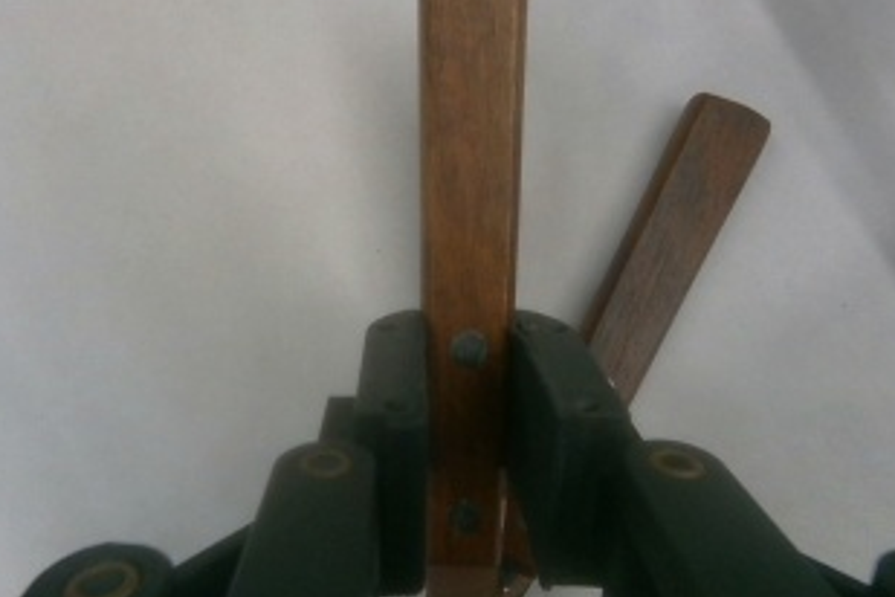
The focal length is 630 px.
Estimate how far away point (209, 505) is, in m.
0.132
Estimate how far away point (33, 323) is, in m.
0.135
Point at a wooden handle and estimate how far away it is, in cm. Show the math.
Location: (473, 1)
Opposite edges: (427, 314), (511, 314)
Apparent span = 511 - 427 = 84 px
Actual span ≈ 1.1 cm
Depth = focal length * actual span / apparent span = 630 * 1.1 / 84 = 8.2 cm
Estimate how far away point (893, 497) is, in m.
0.126
